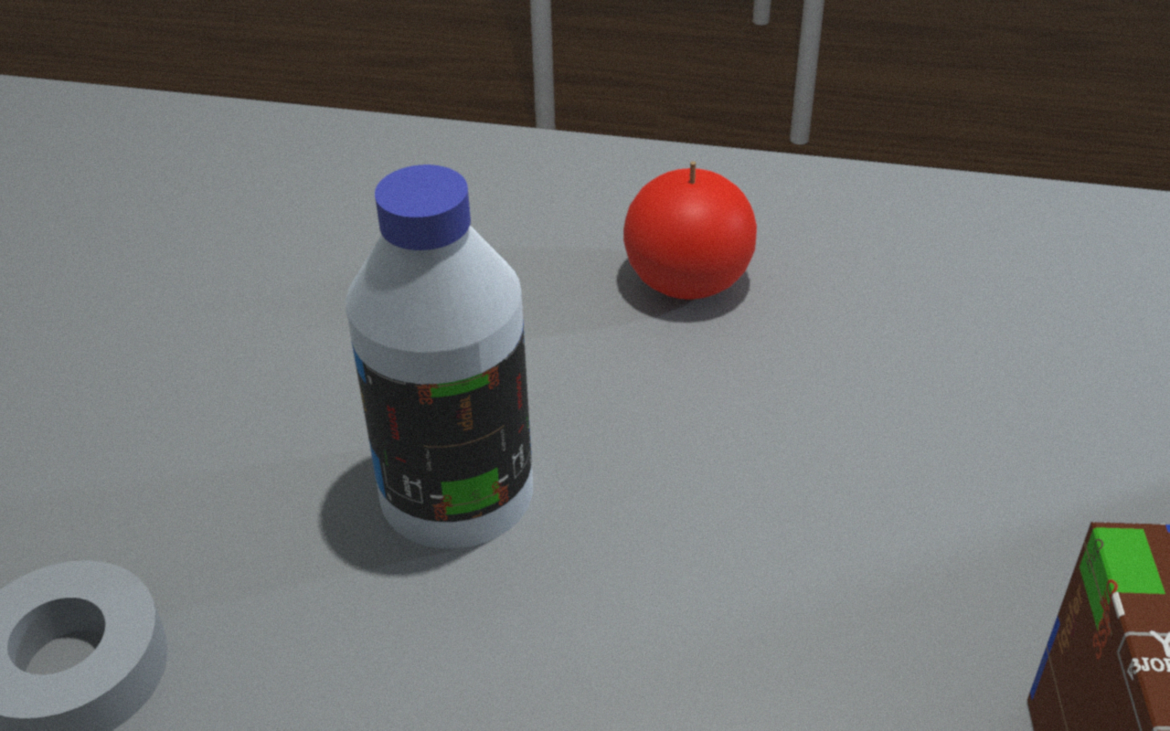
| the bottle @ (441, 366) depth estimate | 43.5 cm. |
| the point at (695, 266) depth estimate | 57.0 cm. |
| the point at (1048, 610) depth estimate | 46.9 cm. |
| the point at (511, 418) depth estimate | 46.8 cm. |
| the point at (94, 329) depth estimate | 59.5 cm. |
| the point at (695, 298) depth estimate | 59.3 cm. |
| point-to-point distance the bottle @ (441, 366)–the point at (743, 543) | 14.0 cm. |
